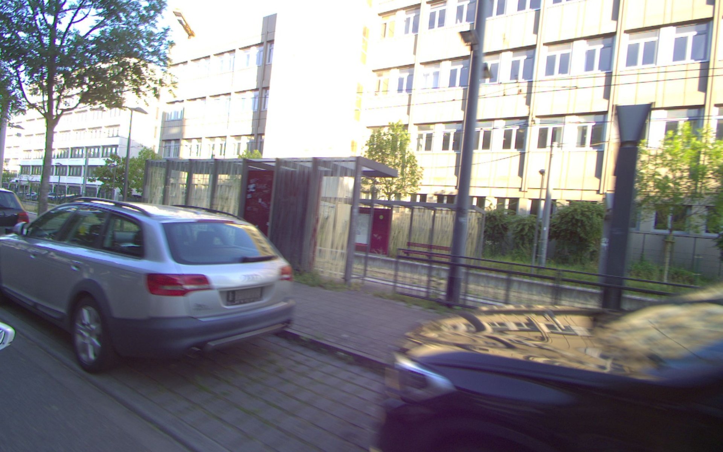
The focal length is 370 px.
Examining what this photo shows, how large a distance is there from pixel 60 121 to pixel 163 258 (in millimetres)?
5976

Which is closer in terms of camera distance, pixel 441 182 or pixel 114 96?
pixel 114 96

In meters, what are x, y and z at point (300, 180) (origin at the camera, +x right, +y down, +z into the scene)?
(-1.50, -1.28, 8.94)

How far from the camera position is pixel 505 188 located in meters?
25.3

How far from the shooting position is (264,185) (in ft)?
31.4

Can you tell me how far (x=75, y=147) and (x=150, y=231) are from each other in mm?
82126

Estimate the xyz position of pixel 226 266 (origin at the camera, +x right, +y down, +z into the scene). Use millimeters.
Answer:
(-1218, 261, 3309)

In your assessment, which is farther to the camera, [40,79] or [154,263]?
[40,79]

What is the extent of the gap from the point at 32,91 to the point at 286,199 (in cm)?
535

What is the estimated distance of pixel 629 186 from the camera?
5.51 m

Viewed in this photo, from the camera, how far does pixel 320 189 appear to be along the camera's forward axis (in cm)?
875

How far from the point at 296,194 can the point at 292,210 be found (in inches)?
14.7

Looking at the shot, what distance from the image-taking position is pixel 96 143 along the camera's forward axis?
62.3 metres

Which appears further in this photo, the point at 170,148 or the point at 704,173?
the point at 170,148

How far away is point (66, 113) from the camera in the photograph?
6.88 meters

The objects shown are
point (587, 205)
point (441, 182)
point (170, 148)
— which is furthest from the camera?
point (170, 148)

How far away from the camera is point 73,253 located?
3.56 metres

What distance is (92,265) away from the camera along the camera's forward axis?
331cm

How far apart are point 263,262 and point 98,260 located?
4.64 ft

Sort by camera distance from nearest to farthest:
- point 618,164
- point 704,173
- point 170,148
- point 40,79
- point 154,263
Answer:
point 154,263
point 618,164
point 40,79
point 704,173
point 170,148

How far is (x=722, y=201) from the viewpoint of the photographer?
13.3 meters

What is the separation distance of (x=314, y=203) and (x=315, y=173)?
26.3 inches

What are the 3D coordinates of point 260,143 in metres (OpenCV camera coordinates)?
(-10.63, -9.28, 38.57)
